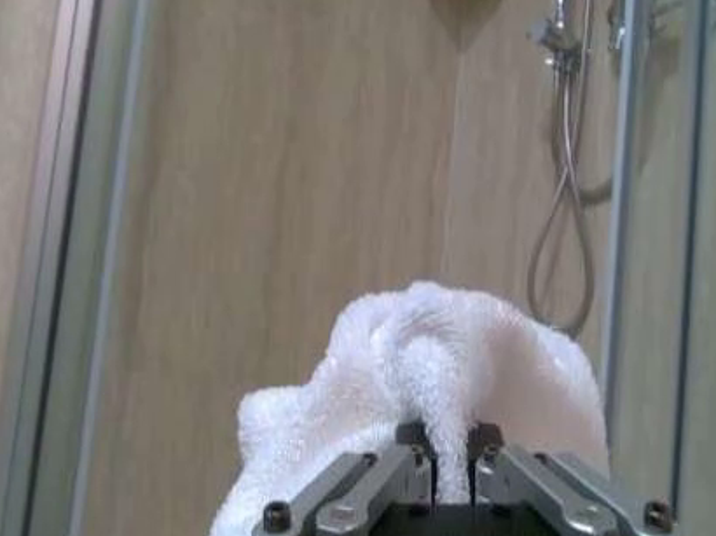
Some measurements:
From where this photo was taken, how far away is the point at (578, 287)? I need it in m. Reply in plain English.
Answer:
Along the camera's viewing axis, the point at (578, 287) is 1.020 m out.
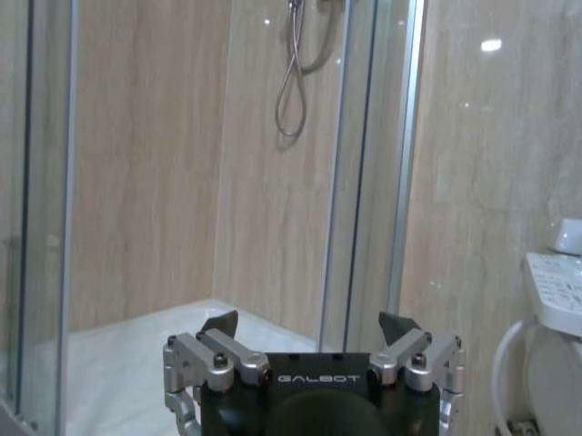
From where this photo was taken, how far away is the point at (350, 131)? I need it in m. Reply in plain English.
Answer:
Along the camera's viewing axis, the point at (350, 131) is 0.660 m out.
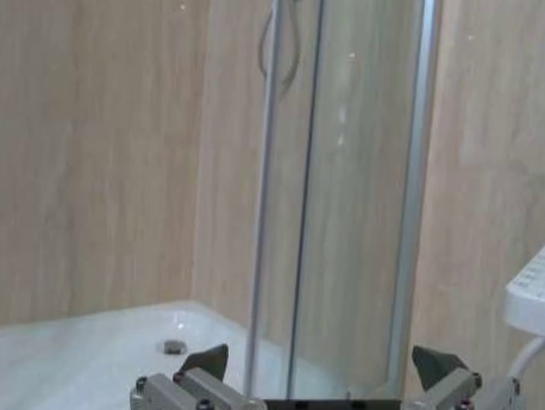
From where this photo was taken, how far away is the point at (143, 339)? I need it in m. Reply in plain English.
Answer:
Along the camera's viewing axis, the point at (143, 339) is 1.241 m out.
